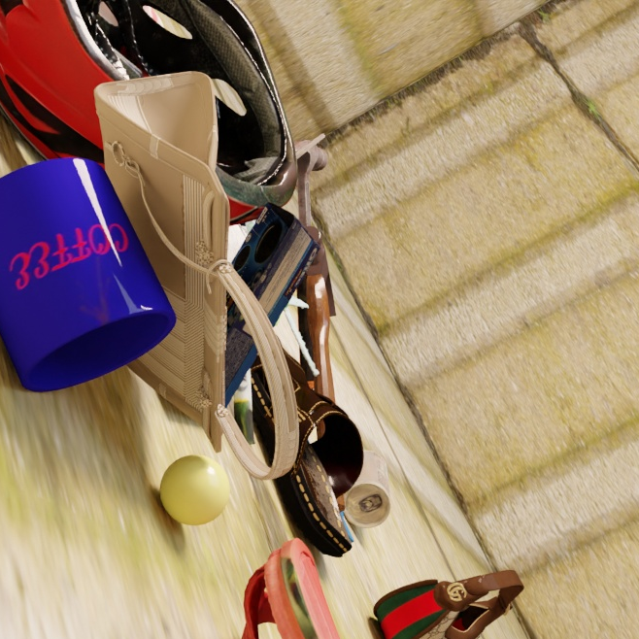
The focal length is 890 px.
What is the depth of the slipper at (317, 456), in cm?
83.1
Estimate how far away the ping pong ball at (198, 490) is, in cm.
50.7
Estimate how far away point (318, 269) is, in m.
1.105
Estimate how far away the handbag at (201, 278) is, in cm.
45.5
